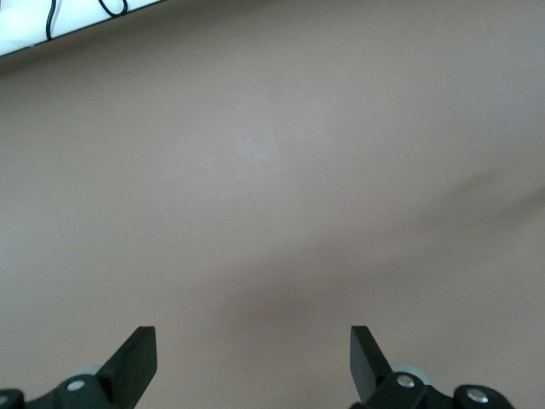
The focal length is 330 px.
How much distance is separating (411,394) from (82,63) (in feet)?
2.173

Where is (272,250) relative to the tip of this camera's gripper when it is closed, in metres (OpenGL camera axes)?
(0.005, -0.011, -0.405)

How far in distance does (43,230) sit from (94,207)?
0.100 meters

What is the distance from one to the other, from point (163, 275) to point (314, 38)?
1.572 ft

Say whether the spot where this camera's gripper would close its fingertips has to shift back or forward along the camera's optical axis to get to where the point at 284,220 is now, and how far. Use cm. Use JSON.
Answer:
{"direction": "forward", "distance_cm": 40.2}

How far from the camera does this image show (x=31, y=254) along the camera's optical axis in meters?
0.573

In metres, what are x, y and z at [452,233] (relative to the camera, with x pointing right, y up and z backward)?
(0.306, -0.044, -0.565)

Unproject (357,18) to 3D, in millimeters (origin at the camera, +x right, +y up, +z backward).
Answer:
(138, 318, -549)

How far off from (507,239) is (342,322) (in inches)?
12.55

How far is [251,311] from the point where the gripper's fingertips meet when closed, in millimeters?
428

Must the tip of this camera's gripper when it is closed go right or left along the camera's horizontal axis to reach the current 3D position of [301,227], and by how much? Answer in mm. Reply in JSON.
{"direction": "right", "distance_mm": 56}

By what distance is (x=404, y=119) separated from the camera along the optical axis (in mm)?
557

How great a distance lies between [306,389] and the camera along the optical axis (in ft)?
1.902

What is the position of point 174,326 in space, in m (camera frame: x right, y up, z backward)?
(-0.176, -0.208, -0.577)

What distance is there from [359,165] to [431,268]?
21.7cm

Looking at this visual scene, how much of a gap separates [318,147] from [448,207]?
24.5cm

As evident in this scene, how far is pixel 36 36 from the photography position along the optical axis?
55.6 cm

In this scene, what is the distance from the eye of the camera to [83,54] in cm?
55.6

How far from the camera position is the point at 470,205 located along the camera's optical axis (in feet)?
1.845

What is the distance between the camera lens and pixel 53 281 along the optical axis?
0.575 meters

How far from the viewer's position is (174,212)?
56.7 centimetres

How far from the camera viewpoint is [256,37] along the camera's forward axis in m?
0.552
